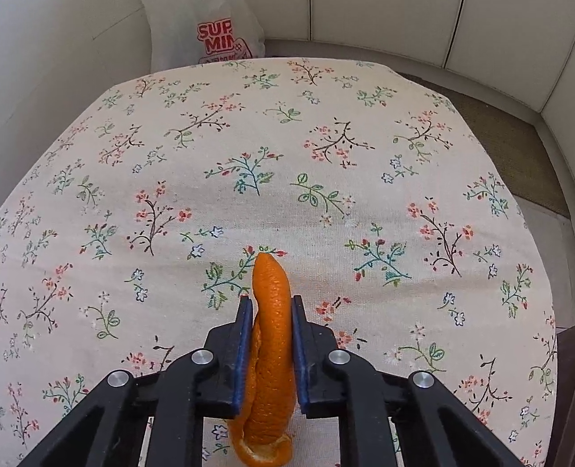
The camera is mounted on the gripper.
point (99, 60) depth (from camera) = 41.0 cm.
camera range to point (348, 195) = 18.5 cm.
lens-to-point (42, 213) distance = 19.3 cm.
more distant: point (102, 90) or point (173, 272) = Point (102, 90).
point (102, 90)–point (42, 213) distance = 44.0 cm.
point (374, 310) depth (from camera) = 14.8 cm.
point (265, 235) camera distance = 17.2 cm.
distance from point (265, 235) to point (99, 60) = 60.4 cm.
